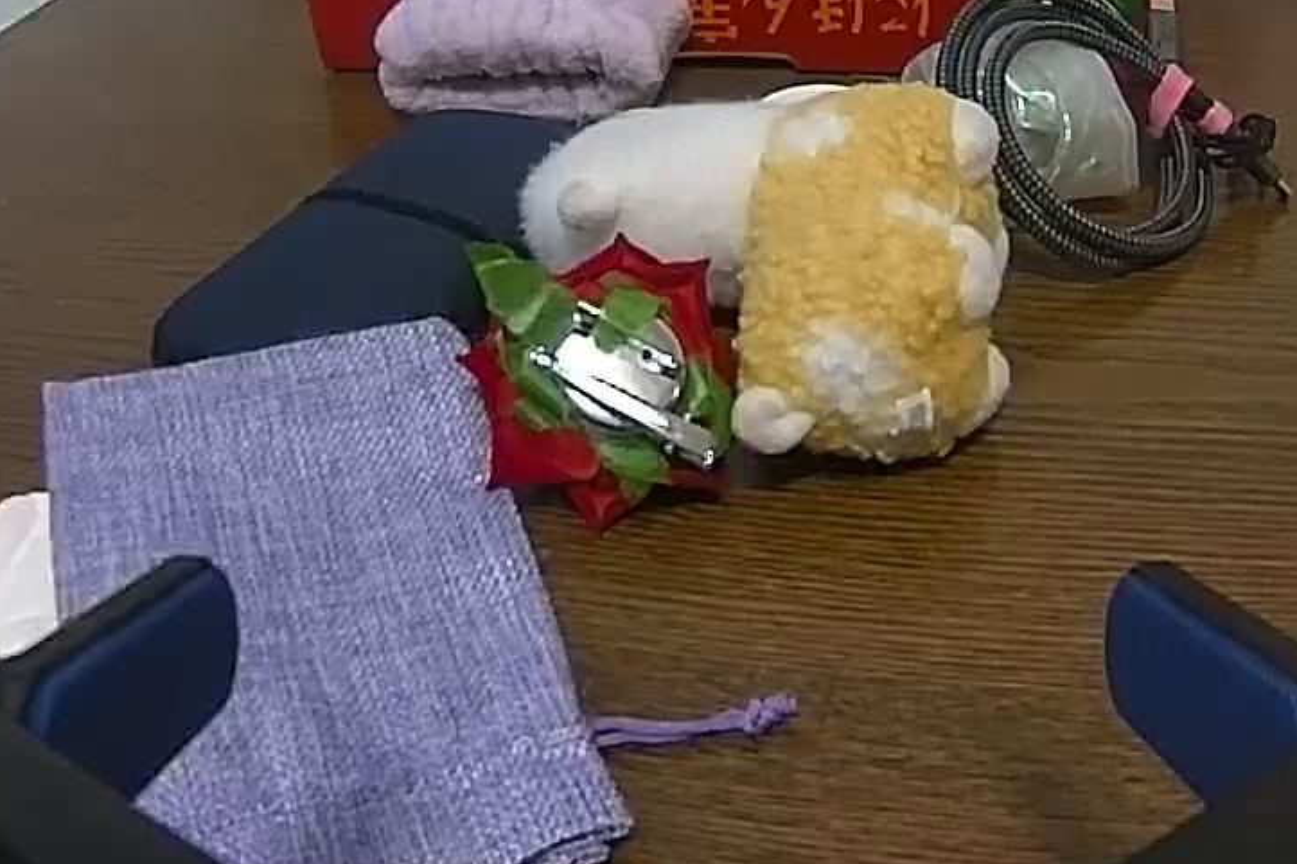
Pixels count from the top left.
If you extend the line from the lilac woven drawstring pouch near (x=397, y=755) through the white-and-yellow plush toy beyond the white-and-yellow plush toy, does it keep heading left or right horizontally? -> Right.
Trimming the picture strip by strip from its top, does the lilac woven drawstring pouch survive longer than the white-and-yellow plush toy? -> Yes.
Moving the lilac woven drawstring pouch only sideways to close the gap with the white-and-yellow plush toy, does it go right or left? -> Right.
